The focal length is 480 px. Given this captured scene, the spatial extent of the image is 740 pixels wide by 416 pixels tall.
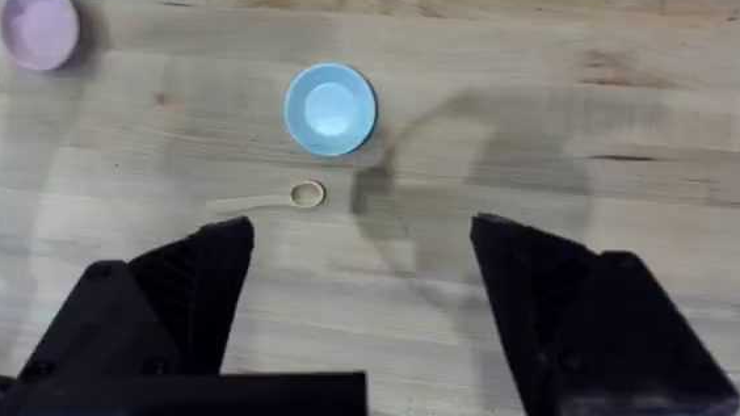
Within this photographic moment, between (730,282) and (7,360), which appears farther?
(7,360)

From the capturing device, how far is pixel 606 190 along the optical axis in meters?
0.405

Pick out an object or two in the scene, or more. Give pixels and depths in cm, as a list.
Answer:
- spoon (263, 200): 43.5 cm
- light blue plate (328, 108): 41.3 cm

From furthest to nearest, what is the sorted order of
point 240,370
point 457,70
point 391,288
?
point 240,370 → point 391,288 → point 457,70

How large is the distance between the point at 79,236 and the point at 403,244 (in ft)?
1.027

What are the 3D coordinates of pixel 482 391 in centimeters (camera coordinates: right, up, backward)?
(10.1, -16.7, -44.3)

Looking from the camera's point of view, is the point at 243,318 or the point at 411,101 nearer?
the point at 411,101

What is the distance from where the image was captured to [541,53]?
0.393 metres

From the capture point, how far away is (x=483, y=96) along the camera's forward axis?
403 millimetres

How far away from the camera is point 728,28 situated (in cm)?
37.8

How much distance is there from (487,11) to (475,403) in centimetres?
34.5

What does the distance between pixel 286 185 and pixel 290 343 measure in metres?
0.149

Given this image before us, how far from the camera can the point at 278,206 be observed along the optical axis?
17.12 inches

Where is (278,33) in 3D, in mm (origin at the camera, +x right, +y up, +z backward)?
(-80, 152, -412)

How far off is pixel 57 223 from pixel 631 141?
1.731ft

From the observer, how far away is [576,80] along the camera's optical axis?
15.51 inches

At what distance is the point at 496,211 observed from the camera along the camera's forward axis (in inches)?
16.33

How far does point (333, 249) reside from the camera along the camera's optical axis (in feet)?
1.430
